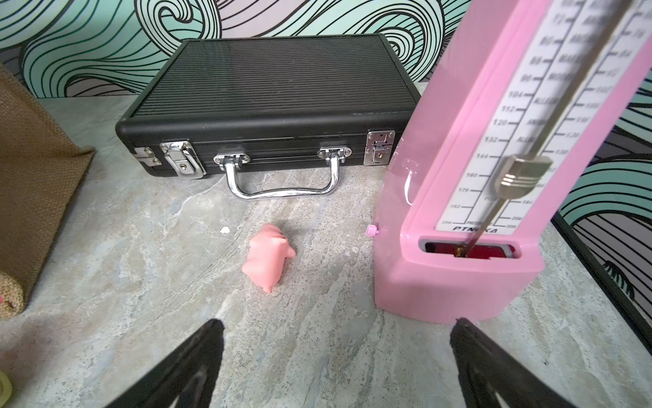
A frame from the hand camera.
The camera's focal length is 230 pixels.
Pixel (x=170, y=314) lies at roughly 173 millimetres from the camera.
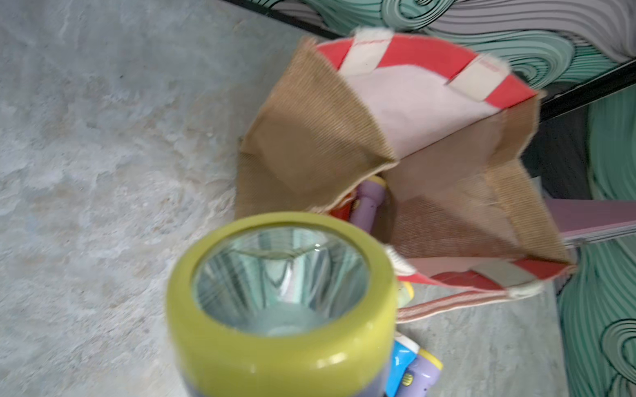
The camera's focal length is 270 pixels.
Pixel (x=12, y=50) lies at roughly 294 millimetres from the camera.
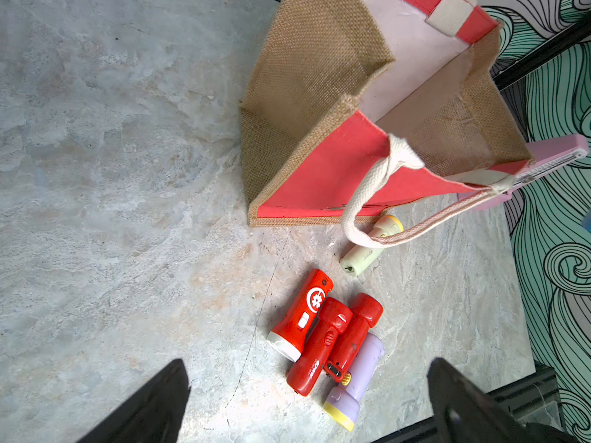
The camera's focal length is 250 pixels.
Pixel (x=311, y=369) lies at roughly 318 millimetres from the camera.
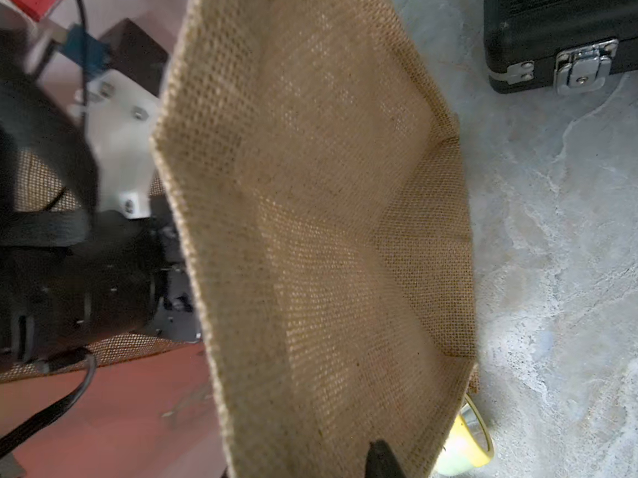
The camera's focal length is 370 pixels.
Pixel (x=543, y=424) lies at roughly 238 millimetres from the camera.
